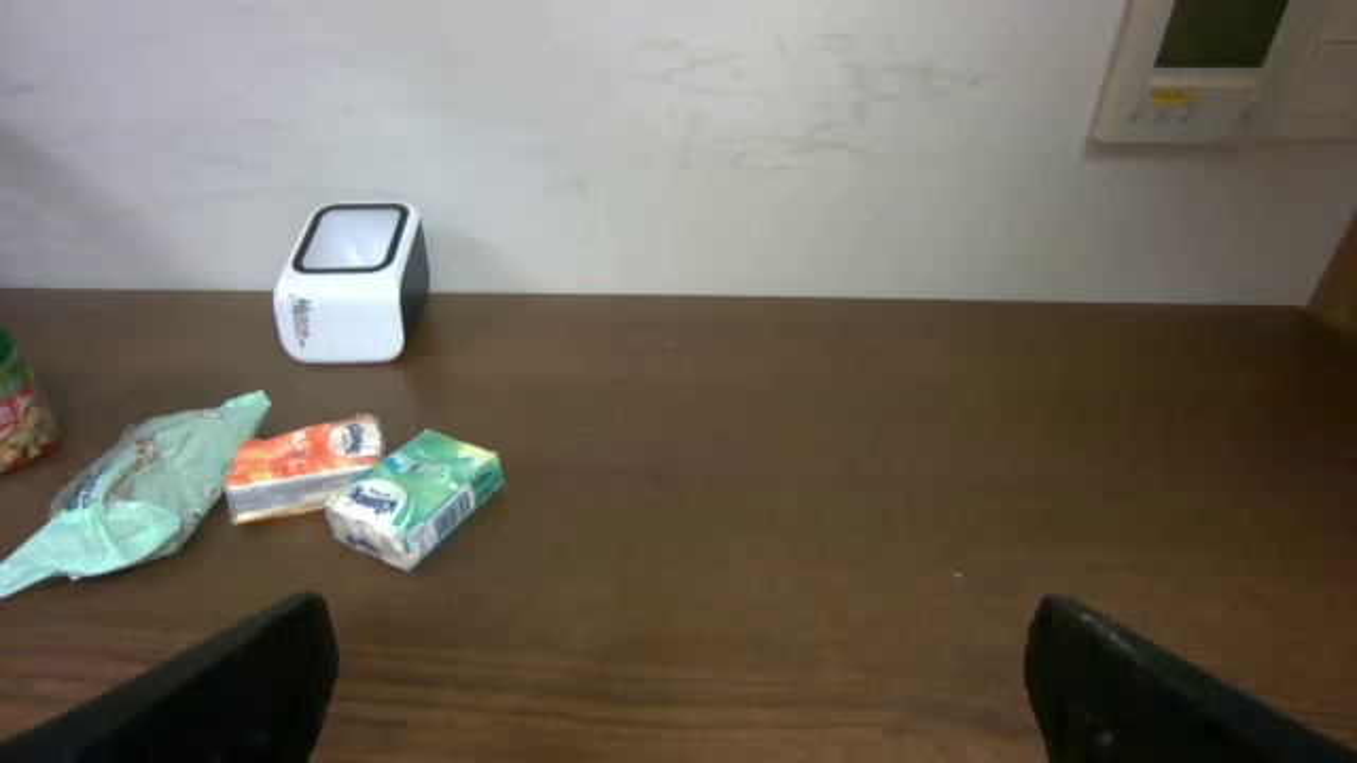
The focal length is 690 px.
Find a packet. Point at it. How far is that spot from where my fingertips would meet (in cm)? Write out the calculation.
Where the fingertips would meet: pixel (670, 631), depth ≈ 9.5 cm
Packet: pixel (408, 501), depth ≈ 33.2 cm
Ahead = object depth − fingertip depth = 33.2 − 9.5 = 23.7 cm
Right of the fingertips ≈ -12.7 cm
Down from the fingertips ≈ 2.4 cm
Straight-line distance = √(ahead² + right² + down²) = √(23.7² + (-12.7)² + 2.4²) = 27.0 cm
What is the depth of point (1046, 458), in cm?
41.7
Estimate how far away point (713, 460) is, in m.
0.411
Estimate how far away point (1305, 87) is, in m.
0.529
